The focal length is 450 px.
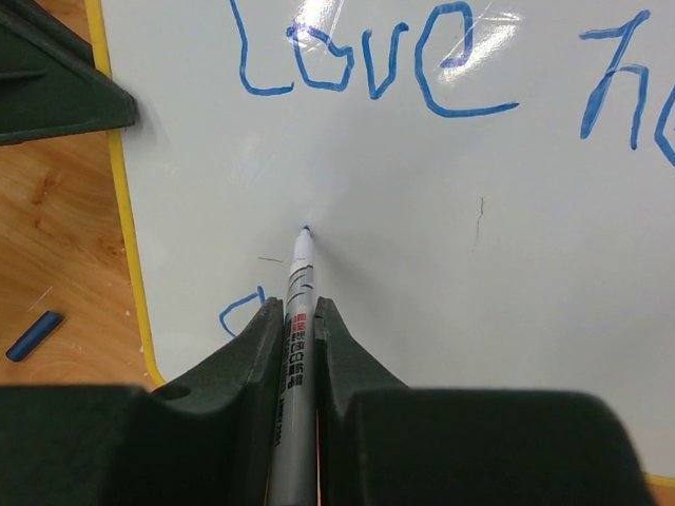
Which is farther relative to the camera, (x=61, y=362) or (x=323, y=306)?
(x=61, y=362)

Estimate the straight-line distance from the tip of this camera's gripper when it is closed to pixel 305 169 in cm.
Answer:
6.5

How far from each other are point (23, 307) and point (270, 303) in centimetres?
28.3

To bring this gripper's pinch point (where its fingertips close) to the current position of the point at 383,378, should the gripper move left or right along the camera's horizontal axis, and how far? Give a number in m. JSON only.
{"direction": "right", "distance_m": 0.020}

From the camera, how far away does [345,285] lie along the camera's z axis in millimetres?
212

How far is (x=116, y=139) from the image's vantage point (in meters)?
0.19

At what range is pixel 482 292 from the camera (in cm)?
20.2

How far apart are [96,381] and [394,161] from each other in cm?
25.7

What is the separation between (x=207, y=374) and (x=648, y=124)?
0.541 feet

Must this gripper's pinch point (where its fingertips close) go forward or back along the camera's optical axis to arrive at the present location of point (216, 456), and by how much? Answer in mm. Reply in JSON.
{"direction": "back", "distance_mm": 97}

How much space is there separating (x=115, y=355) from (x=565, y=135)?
0.30 meters

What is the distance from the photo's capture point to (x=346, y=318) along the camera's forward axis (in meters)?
0.22

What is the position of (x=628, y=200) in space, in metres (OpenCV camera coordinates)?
(0.109, -0.020, 0.173)

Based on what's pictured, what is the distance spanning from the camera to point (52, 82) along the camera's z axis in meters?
0.17

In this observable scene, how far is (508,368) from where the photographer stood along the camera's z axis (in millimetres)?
221

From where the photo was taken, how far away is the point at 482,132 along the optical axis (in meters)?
0.17

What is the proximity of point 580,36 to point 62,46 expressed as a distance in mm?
186

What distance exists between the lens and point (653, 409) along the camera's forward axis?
221mm

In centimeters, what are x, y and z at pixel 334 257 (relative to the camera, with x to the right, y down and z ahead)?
(-0.1, 0.2, 20.5)

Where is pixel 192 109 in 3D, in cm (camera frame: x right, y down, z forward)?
(-5.9, -5.8, 18.1)

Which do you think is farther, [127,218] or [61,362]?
[61,362]

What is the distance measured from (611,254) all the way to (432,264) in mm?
70

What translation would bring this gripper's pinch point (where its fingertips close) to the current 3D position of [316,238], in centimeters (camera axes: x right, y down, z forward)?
(0.3, -2.5, 5.2)

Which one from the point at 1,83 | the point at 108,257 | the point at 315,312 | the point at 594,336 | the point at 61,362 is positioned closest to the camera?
the point at 315,312

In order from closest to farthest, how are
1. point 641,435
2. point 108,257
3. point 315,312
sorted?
point 315,312
point 641,435
point 108,257

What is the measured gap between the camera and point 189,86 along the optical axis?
0.18m
